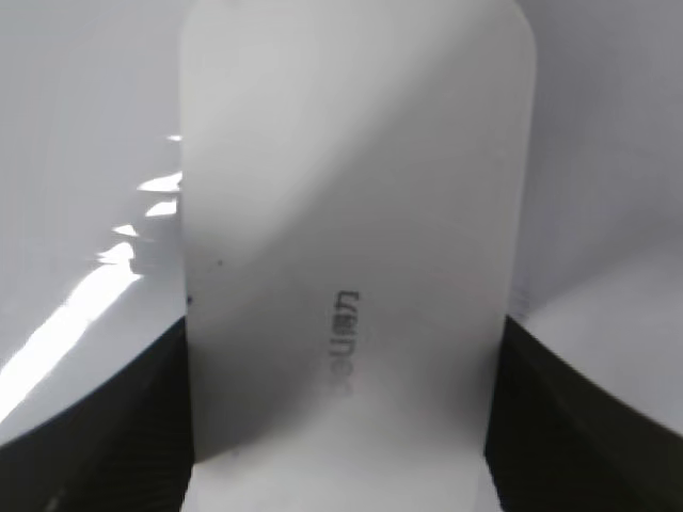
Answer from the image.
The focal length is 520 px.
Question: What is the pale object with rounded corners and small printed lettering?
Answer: A white Deli-branded item, exact type unclear.

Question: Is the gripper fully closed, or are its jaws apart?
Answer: Its jaws are apart.

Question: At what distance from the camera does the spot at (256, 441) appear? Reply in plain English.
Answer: I'd say 11.1 centimetres.

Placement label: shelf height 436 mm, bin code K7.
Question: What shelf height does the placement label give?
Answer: 436 mm

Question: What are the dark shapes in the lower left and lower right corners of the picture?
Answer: They appear to be the two fingers of the gripper.

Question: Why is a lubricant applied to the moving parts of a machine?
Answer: A lubricant reduces friction and wear between surfaces that move against each other.

